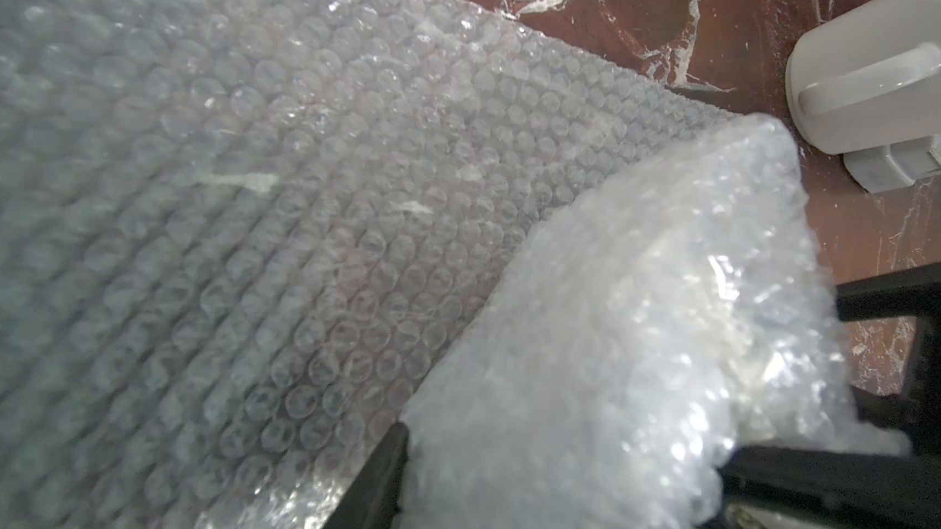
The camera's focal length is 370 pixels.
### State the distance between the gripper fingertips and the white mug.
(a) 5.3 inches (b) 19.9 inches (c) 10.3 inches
c

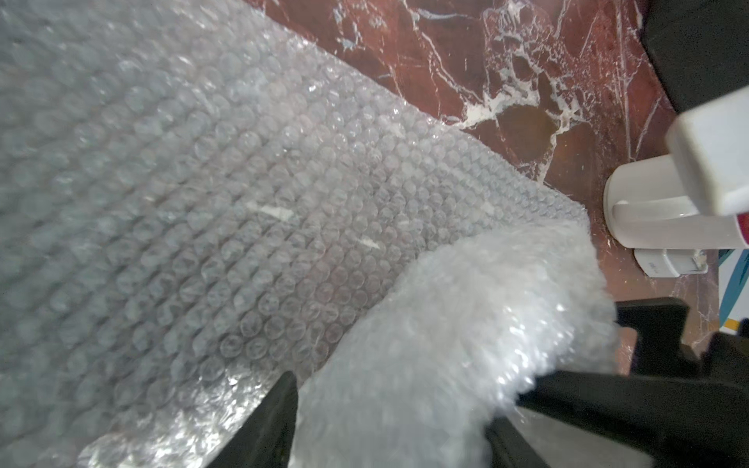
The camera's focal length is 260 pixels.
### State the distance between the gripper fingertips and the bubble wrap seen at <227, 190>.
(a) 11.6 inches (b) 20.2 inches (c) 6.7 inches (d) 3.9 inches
d

